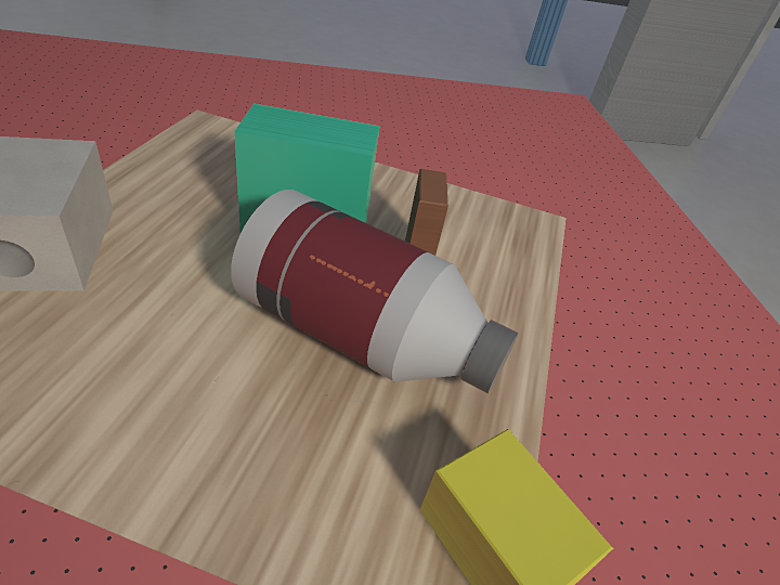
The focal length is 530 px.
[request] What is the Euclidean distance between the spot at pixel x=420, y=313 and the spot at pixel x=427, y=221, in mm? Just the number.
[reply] 82
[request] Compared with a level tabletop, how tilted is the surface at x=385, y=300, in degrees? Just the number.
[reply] 43
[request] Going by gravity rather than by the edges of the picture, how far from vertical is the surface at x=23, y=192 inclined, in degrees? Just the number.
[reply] 90
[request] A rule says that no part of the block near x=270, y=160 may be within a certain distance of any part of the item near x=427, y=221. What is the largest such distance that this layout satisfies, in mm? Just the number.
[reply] 27
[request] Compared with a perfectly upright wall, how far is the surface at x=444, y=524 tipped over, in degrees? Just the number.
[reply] 0
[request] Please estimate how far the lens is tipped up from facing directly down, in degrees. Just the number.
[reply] 48
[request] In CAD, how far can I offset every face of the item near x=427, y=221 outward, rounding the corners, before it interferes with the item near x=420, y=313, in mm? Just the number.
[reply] 23
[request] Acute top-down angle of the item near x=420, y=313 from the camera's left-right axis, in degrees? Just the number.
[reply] 30
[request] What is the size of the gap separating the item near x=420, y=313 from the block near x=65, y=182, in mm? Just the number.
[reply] 78
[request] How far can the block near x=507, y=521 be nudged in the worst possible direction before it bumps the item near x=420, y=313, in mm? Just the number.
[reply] 22
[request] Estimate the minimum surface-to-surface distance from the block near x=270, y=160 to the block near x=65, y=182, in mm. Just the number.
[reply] 74
